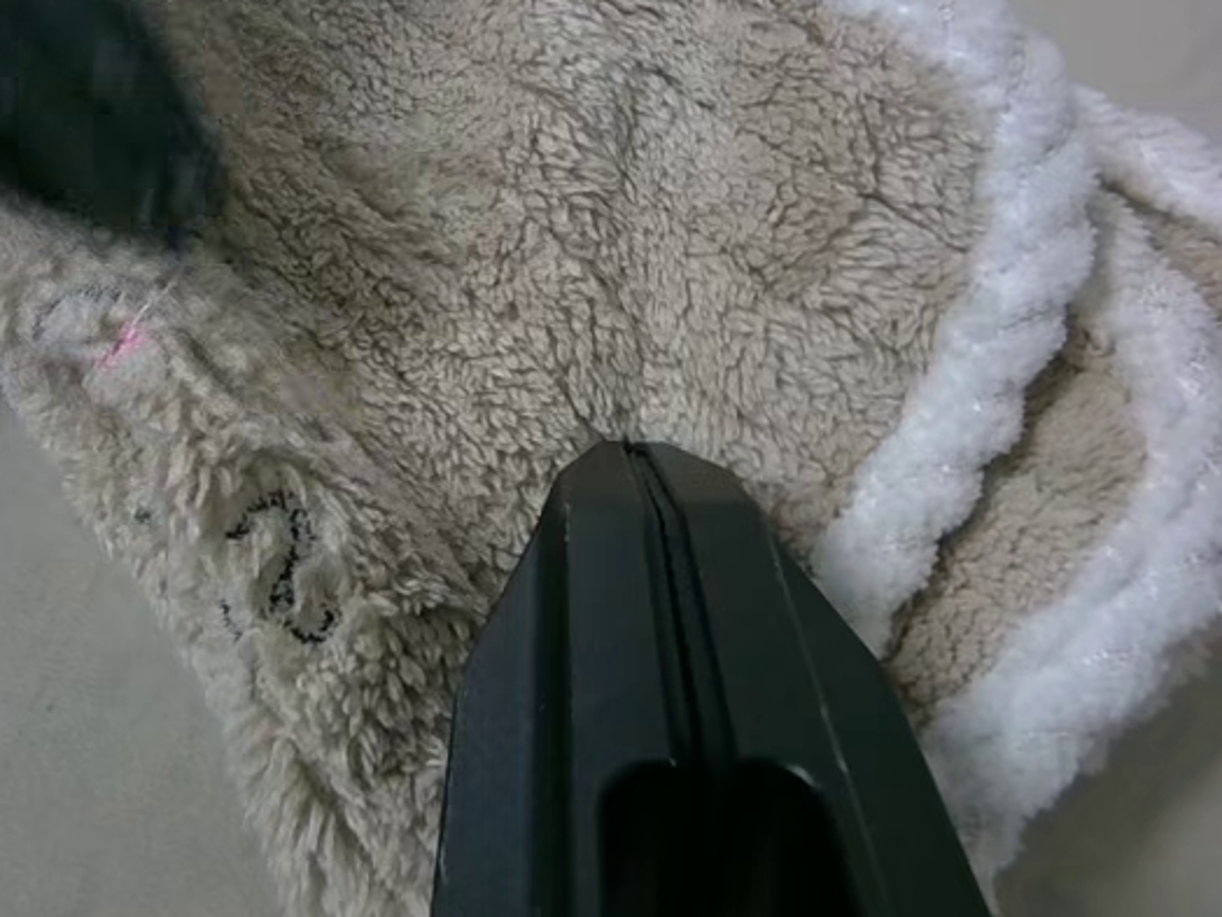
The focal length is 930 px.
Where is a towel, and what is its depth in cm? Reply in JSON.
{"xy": [621, 143], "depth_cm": 11.0}
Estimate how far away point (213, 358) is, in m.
0.092
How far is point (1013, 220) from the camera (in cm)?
9.3
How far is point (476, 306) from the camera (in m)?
0.104
